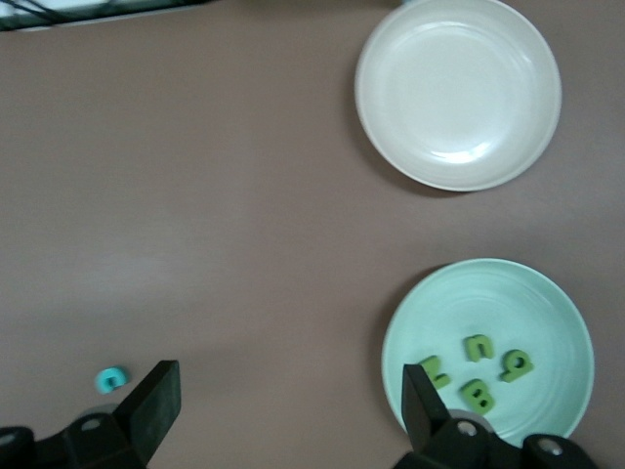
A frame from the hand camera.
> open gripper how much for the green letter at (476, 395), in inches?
Close to 0.9 inches.
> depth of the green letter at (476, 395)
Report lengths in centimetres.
The camera is 37.0 centimetres from the green letter at (476, 395).
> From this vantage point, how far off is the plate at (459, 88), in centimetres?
The camera is 39.0 centimetres from the plate at (459, 88).
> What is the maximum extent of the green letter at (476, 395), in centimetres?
Somewhere around 3.3 centimetres.
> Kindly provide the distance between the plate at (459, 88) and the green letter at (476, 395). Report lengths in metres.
That's roughly 0.310 metres.
